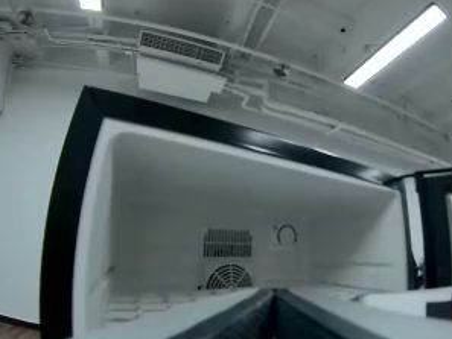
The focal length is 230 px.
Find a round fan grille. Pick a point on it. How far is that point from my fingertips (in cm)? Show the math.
Where the fingertips would meet: pixel (276, 284), depth ≈ 11.0 cm
Round fan grille: pixel (224, 280), depth ≈ 34.3 cm
Ahead = object depth − fingertip depth = 34.3 − 11.0 = 23.3 cm
Right of the fingertips ≈ -6.5 cm
Down from the fingertips ≈ 10.7 cm
Distance = √(ahead² + right² + down²) = √(23.3² + (-6.5)² + 10.7²) = 26.5 cm
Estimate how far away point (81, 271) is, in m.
0.111
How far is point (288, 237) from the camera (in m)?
0.436
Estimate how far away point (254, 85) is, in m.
2.614
